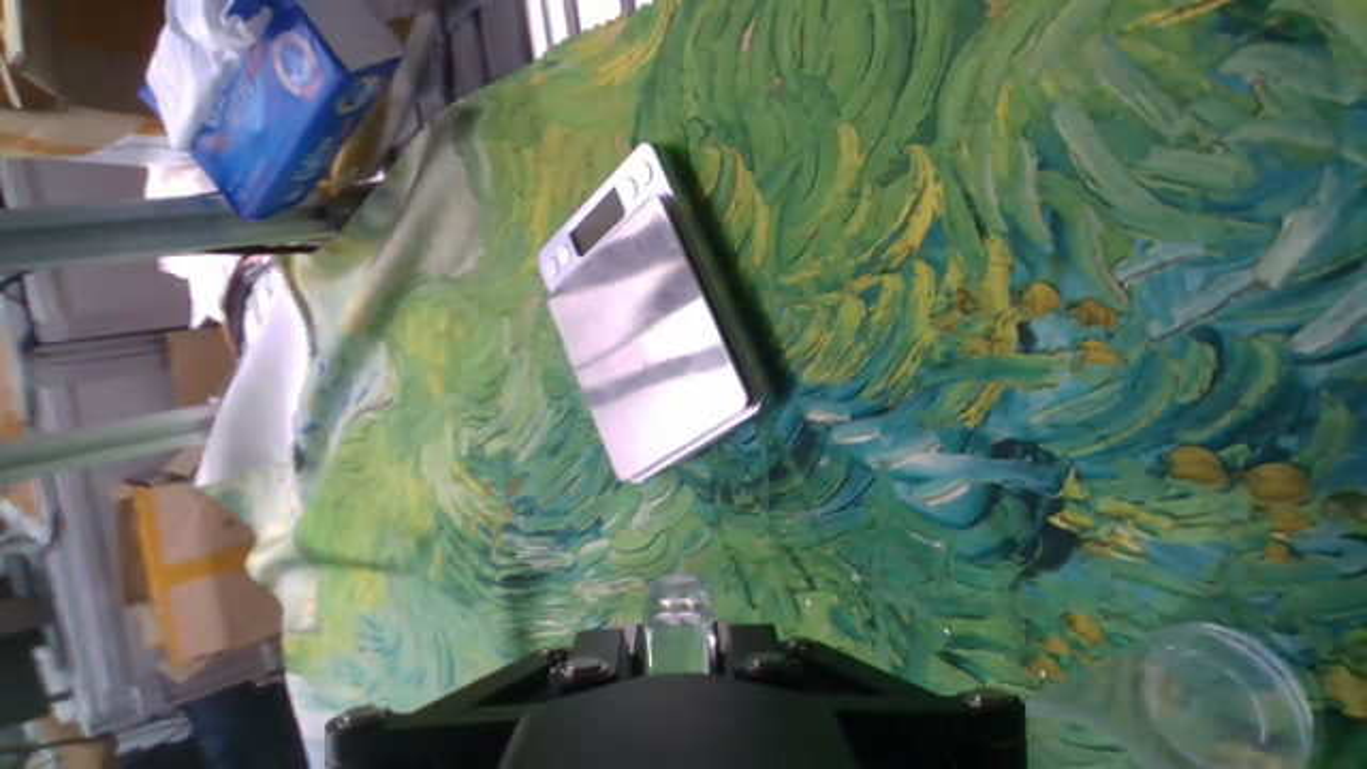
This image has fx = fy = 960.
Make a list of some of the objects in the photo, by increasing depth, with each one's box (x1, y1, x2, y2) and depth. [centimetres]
clear glass beaker: [1027, 624, 1314, 769]; 28.1 cm
silver digital scale: [538, 145, 763, 483]; 42.0 cm
blue tissue box: [192, 0, 404, 220]; 49.6 cm
cardboard box: [0, 0, 184, 164]; 56.7 cm
cardboard box: [132, 449, 282, 664]; 170.0 cm
cardboard box: [167, 327, 237, 408]; 186.7 cm

